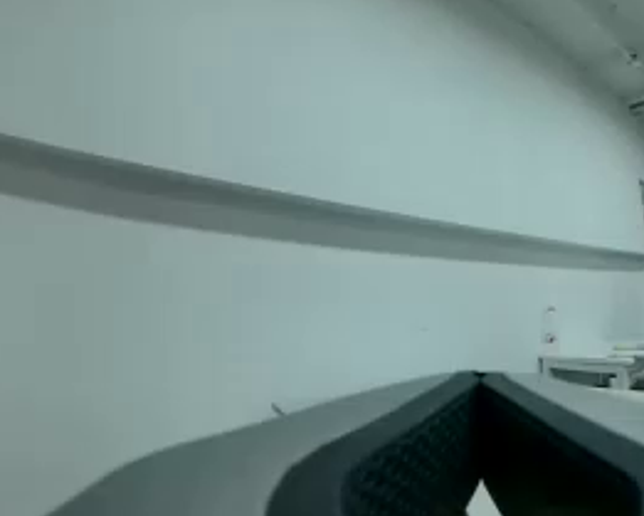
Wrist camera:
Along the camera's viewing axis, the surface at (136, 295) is 1.30 meters out.
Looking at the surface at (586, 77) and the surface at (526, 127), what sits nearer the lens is the surface at (526, 127).
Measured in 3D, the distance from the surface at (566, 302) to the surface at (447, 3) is 2.06 meters.
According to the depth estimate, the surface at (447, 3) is 1.76 meters from the camera.
